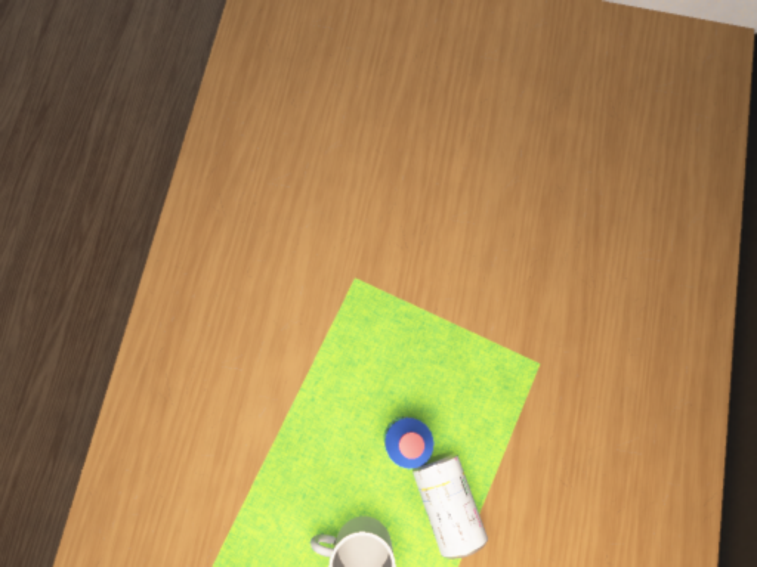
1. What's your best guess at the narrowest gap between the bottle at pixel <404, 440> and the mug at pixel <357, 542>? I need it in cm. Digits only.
8.5
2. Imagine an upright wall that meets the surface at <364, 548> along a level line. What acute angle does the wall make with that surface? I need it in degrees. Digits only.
90
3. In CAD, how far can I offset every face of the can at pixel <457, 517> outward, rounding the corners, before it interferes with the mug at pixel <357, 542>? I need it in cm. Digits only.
5.8
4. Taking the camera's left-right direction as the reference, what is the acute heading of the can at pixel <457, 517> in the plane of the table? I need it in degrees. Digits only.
71
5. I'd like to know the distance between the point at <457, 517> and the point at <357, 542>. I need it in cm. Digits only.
15.2
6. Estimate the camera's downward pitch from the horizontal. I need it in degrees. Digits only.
78
